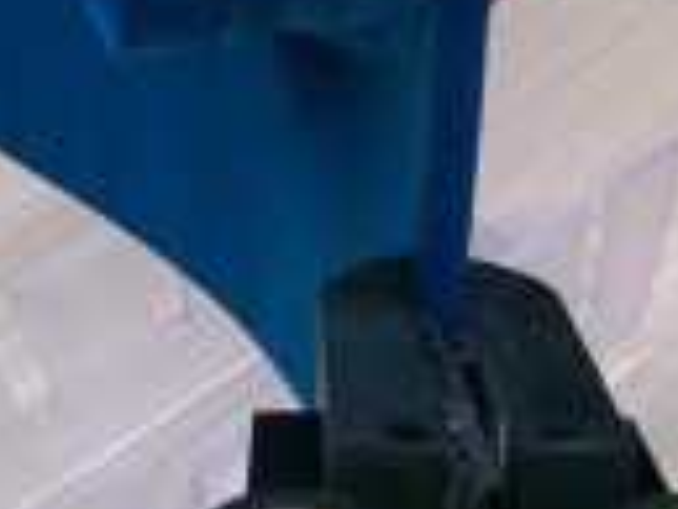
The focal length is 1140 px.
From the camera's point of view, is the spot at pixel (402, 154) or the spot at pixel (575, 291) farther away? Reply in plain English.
The more distant is the spot at pixel (575, 291).

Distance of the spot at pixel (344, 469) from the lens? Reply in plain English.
The camera is 3.2 inches from the spot at pixel (344, 469).

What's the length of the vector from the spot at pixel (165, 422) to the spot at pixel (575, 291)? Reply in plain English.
I get 4.3 inches.

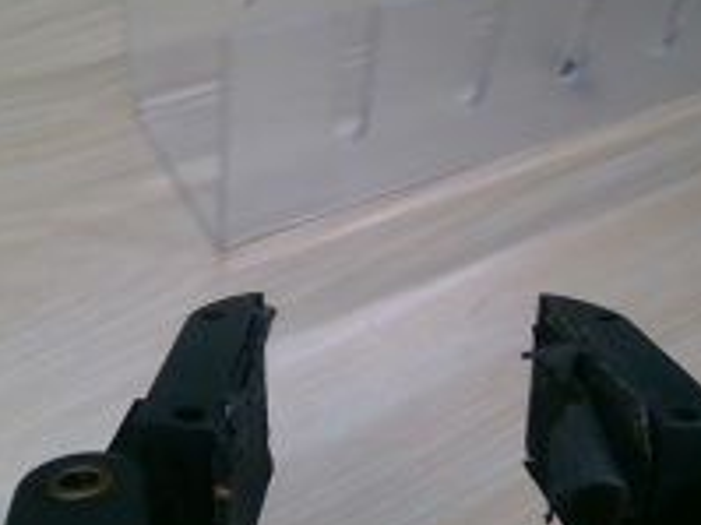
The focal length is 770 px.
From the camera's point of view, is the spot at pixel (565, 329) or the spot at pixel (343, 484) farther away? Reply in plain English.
The more distant is the spot at pixel (343, 484).

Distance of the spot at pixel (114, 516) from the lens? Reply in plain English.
The camera is 2.5 inches from the spot at pixel (114, 516).

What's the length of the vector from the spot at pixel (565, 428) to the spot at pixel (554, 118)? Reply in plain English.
I get 6.9 inches.

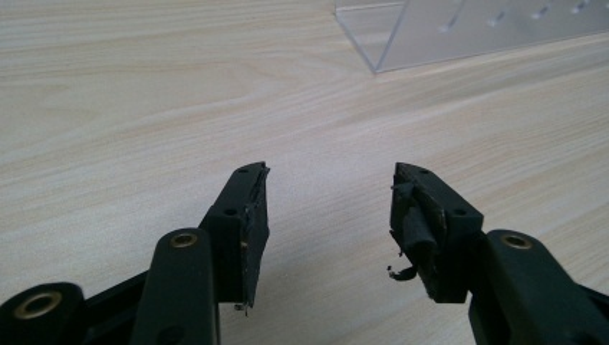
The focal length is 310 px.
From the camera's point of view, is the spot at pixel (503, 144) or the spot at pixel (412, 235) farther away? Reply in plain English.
The more distant is the spot at pixel (503, 144).

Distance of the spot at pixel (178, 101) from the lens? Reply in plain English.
The camera is 6.4 inches from the spot at pixel (178, 101).

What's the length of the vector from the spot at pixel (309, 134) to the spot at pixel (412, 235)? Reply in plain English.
I get 3.7 inches.

